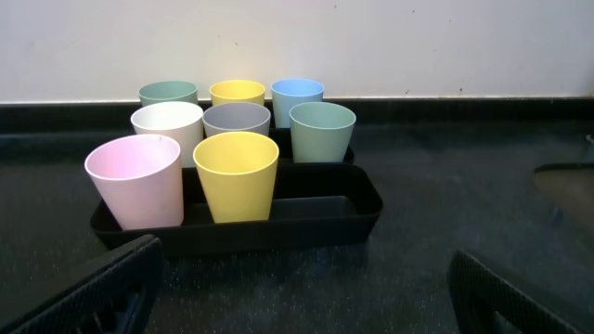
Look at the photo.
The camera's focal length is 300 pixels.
Question: Listing them right to left as the camera sees them, which should I name first, the yellow cup at (236, 156) or the pale pink cup at (133, 166)?
Answer: the yellow cup

Question: If I tell a helper to swap the pale pink cup at (133, 166) with the yellow cup at (236, 156), in which direction would they carry the pale pink cup at (133, 166) across the image, left or right?
Answer: right

